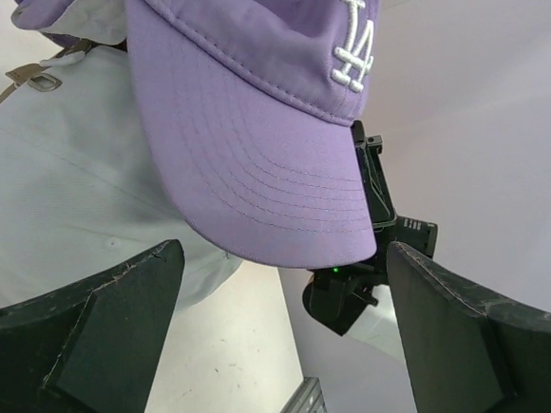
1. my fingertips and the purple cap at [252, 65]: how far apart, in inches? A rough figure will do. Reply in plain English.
The purple cap at [252, 65] sits 3 inches from the gripper's fingertips.
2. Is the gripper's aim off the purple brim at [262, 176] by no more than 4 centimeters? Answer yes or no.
yes
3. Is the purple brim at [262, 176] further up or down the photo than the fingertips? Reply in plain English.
The purple brim at [262, 176] is further up in the photo.
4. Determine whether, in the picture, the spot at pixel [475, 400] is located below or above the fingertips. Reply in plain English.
The spot at pixel [475, 400] appears below the fingertips in the picture.
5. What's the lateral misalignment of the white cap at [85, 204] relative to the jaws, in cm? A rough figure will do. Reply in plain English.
For the fingers to line up with the white cap at [85, 204], the hand should shift 10 centimeters left.
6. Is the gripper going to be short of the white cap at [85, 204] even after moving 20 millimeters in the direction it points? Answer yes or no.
yes
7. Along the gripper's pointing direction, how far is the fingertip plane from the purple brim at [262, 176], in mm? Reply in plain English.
Moving straight along its axis, the tool tip reaches the level of the purple brim at [262, 176] after 26 millimeters.
